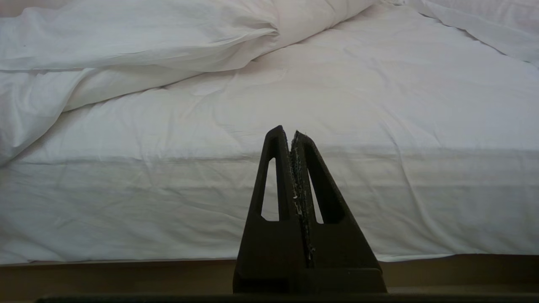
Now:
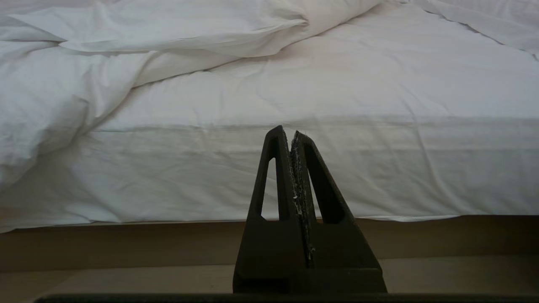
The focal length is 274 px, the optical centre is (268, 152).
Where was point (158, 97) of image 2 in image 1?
[97, 123]
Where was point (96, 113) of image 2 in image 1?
[14, 143]
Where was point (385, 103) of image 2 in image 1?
[363, 131]
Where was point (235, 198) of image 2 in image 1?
[193, 236]
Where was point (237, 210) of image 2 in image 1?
[197, 248]
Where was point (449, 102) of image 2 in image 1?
[440, 129]
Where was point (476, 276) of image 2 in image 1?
out of view
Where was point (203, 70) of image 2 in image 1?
[158, 87]
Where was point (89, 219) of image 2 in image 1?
[27, 259]
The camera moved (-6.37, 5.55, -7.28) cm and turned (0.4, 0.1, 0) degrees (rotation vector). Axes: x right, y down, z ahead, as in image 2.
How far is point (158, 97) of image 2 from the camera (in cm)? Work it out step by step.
In image 1: (97, 123)
Lens distortion: small
With the camera's turn undone = (97, 123) rotated by (-0.4, -0.1, 0) degrees = (96, 125)
Shift in x = 96 − 158 = -62 px
Pixels from centre = 96 − 268 = -172 px
Depth = (focal length × move right − pixels from centre × move ahead) / shift = (274 × (-6.37) − (-172) × (-7.28)) / (-62) = (-1745.38 − 1252.16) / (-62) = -2997.54 / (-62) = 48.3 cm
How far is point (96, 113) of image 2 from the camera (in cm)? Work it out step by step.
In image 1: (14, 143)
Lens distortion: small
With the camera's turn undone = (14, 143) rotated by (-0.4, -0.1, 0) degrees = (13, 145)
Shift in x = 13 − 96 = -83 px
Pixels from centre = 13 − 268 = -255 px
Depth = (focal length × move right − pixels from centre × move ahead) / shift = (274 × (-6.37) − (-255) × (-7.28)) / (-83) = (-1745.38 − 1856.4) / (-83) = -3601.78 / (-83) = 43.4 cm
